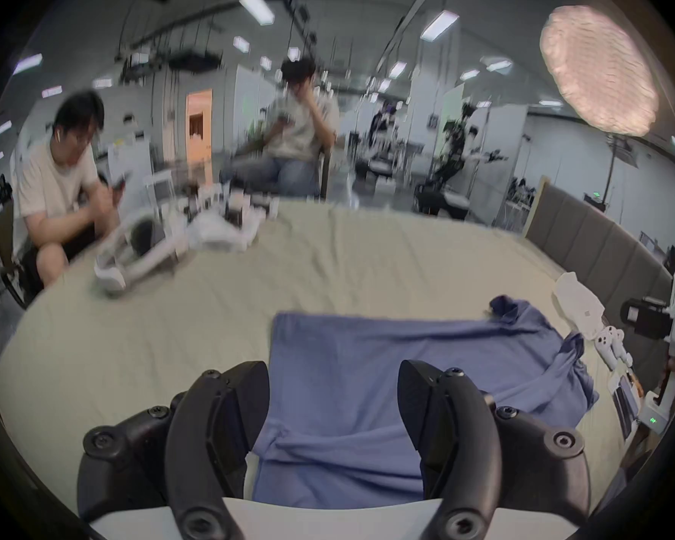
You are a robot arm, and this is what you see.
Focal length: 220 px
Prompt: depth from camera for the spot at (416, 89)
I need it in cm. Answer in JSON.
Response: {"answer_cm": 392.3}

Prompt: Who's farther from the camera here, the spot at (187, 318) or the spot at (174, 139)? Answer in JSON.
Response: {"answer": "spot at (174, 139)"}

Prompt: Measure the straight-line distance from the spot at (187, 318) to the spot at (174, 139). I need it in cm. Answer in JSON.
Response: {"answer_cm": 789.6}

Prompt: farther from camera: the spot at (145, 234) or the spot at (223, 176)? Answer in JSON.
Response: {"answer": "spot at (223, 176)"}

